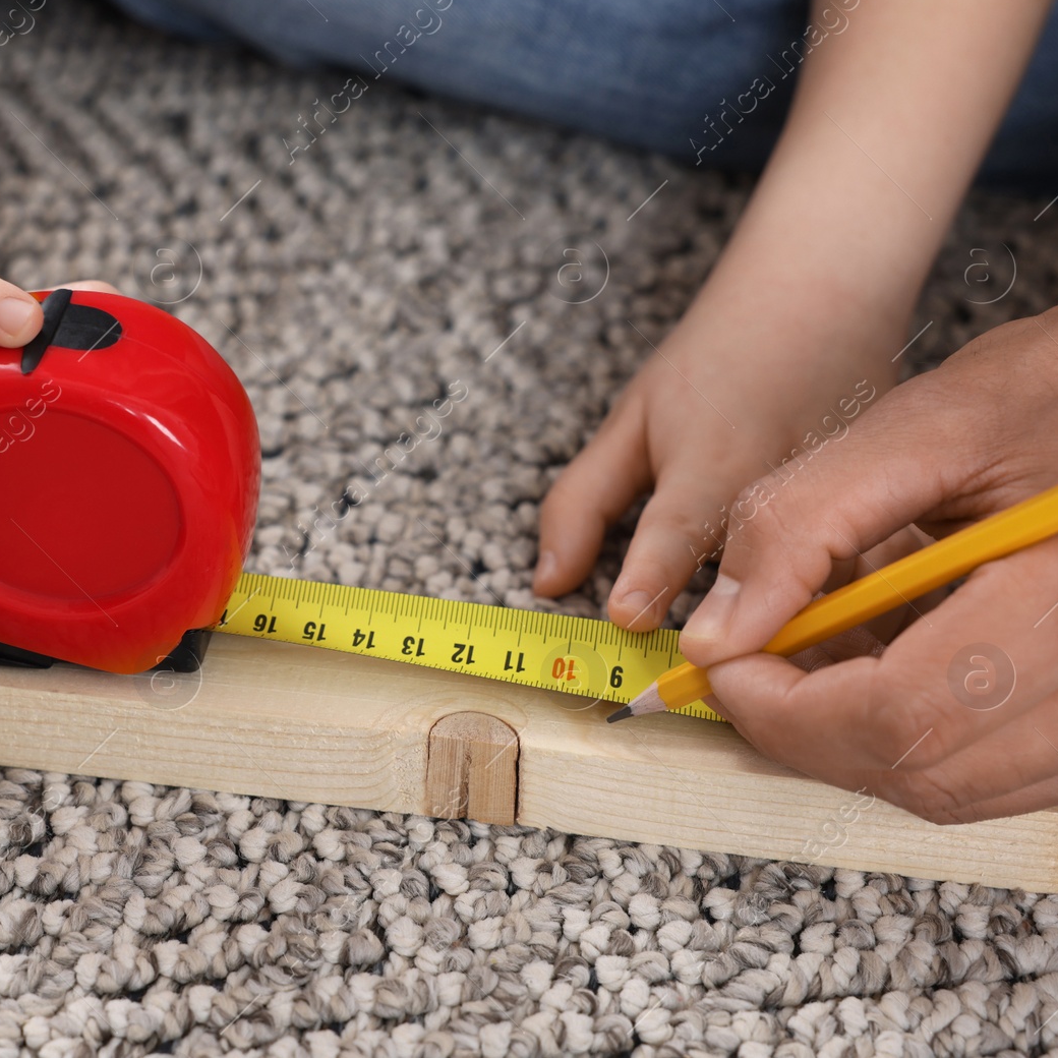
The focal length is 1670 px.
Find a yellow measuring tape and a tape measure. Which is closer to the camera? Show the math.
Yellow measuring tape: at (458, 638), depth: about 33.7 cm
Tape measure: at (172, 524), depth: about 30.0 cm
Comparison: 30.0 < 33.7
Closer to the camera: tape measure
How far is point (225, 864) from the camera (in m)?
0.32
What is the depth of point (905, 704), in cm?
27.8
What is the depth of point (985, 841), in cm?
31.7
